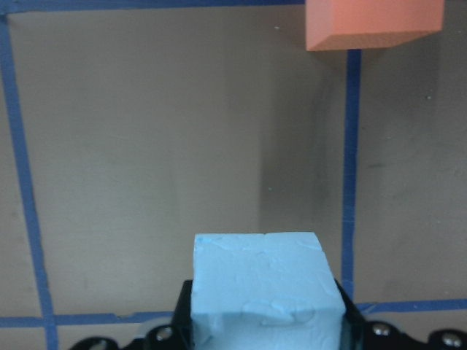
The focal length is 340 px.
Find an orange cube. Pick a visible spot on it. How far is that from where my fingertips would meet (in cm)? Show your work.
Where the fingertips would meet: pixel (259, 297), depth ~ 16.0 cm
Orange cube: pixel (372, 22), depth ~ 17.2 cm
Forward = object depth - fingertip depth = 17.2 - 16.0 = 1.2 cm
Right of the fingertips ~ 5.8 cm
Down from the fingertips ~ -13.6 cm
Straight-line distance = sqrt(forward**2 + right**2 + down**2) = sqrt(1.2**2 + 5.8**2 + (-13.6)**2) = 14.8 cm
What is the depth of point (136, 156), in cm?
24.5
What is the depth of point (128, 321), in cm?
27.1
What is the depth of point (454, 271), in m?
0.266
